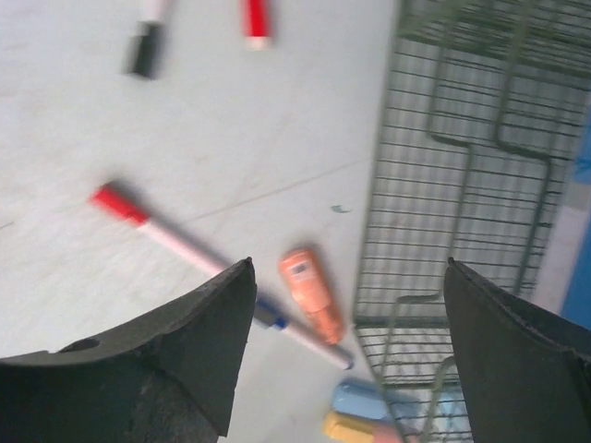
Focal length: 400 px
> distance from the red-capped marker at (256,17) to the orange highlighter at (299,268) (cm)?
16.8
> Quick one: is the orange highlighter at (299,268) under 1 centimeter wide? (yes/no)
no
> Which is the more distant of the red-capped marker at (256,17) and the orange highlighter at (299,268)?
orange highlighter
